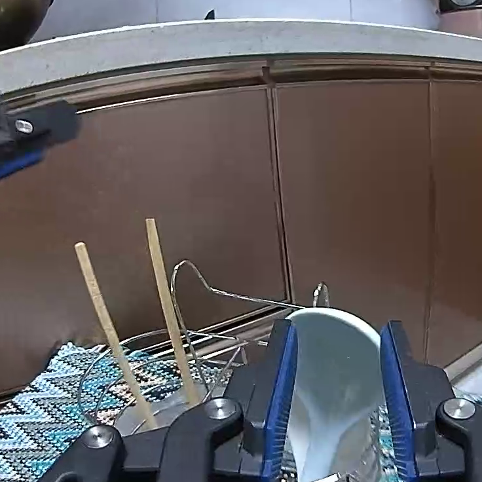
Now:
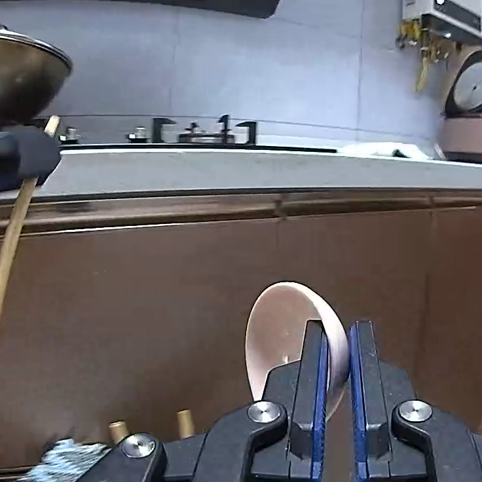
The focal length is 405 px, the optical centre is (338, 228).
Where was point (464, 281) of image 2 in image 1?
[472, 157]
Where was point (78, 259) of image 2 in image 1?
[67, 145]
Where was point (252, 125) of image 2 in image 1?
hidden
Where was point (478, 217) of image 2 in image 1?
[479, 92]
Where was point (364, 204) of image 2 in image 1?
[357, 72]
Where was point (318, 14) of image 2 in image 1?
out of view
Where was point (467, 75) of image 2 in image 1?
out of view
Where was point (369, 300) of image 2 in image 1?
[372, 172]
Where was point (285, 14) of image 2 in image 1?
out of view
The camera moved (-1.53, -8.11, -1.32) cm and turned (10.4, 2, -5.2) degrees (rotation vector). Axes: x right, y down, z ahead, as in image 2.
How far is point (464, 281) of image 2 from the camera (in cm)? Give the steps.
In image 1: (472, 157)
Lens distortion: too large to triangulate
Depth ≈ 76.4 cm
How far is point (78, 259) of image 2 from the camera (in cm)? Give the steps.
In image 1: (67, 145)
Lens distortion: too large to triangulate
Depth ≈ 35.8 cm
